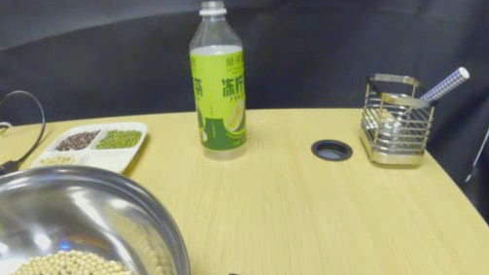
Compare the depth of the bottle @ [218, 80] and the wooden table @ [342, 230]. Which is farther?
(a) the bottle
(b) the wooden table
(a)
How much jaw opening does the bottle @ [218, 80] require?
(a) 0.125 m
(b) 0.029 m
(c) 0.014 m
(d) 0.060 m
(d)
